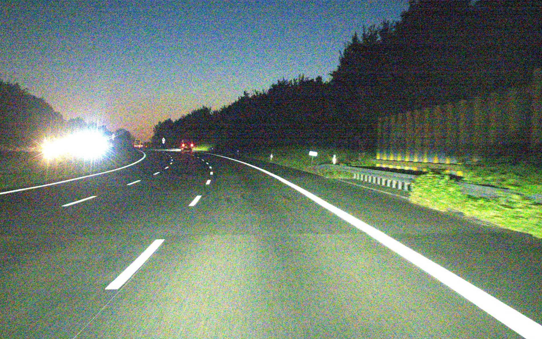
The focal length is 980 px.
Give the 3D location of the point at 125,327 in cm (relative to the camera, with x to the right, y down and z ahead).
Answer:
(-129, 139, 869)

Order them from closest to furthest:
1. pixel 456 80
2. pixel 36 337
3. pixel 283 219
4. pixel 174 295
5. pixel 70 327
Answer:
pixel 36 337 → pixel 70 327 → pixel 174 295 → pixel 283 219 → pixel 456 80

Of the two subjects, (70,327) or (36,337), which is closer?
(36,337)

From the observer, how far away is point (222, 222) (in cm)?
2161

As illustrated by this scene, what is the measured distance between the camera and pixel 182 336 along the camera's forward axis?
814cm

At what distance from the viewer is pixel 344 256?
14395 millimetres

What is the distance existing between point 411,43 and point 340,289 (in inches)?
2069

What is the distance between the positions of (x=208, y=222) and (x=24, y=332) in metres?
13.4

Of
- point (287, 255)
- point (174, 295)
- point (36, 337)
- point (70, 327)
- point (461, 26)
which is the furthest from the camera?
point (461, 26)

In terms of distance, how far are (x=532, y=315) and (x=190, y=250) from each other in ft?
23.6

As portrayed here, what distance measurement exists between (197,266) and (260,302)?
3.36 m

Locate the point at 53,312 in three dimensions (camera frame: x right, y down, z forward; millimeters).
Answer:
(-2080, 1357, 9386)

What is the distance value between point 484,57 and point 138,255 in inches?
1548

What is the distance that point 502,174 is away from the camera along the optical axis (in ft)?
74.9

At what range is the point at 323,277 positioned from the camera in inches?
480

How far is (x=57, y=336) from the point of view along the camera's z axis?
8.15 m

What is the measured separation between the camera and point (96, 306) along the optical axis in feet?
32.2

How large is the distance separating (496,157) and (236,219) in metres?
7.51

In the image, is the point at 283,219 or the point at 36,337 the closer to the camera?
the point at 36,337

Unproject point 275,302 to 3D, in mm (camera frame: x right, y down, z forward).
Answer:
(49, 1356, 10067)

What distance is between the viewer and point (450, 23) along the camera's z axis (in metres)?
60.2

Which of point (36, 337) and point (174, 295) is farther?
point (174, 295)

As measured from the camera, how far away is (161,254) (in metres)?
14.8
